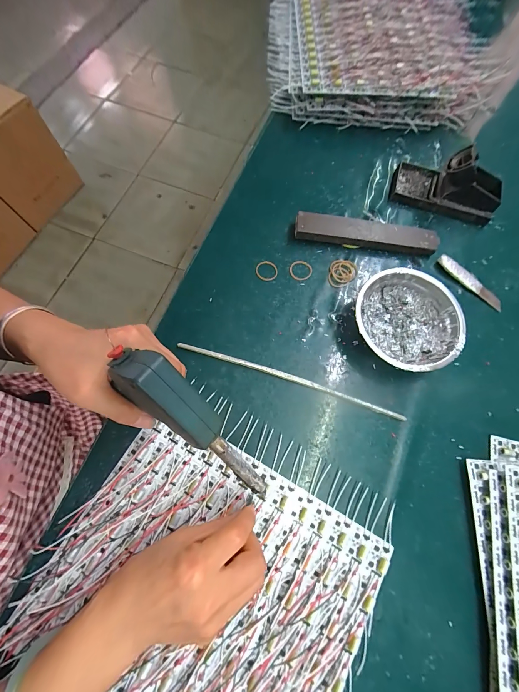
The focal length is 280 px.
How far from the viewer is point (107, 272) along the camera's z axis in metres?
1.272

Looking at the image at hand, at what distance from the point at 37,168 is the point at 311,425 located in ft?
5.190

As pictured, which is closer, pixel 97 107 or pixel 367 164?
pixel 367 164

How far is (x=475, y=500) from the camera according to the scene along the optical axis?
29.1 cm

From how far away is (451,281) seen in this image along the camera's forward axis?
0.389 metres

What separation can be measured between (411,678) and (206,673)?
18.7 centimetres

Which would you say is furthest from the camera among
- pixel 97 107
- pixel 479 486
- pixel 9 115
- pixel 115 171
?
pixel 97 107

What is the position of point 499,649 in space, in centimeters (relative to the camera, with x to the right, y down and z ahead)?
(21.6, 27.3, 24.8)

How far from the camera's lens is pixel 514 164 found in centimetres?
44.1

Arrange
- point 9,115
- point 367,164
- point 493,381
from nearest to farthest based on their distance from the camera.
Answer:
1. point 493,381
2. point 367,164
3. point 9,115

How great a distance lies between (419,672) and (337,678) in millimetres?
78

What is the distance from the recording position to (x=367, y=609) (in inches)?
10.35

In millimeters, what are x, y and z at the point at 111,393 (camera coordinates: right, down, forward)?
(-118, 38, 219)

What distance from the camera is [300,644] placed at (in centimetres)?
25.3

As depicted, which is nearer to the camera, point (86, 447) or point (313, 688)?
point (313, 688)

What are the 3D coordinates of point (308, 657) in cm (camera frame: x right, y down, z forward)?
(4.5, 28.5, 25.2)

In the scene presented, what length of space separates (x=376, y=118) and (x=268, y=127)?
17.5cm

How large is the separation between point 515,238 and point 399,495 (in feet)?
1.338

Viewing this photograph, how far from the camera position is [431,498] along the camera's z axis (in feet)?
0.975

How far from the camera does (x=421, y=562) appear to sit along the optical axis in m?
0.281

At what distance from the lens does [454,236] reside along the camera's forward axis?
0.406 m

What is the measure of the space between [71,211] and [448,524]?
165.5 centimetres

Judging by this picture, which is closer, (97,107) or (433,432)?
(433,432)
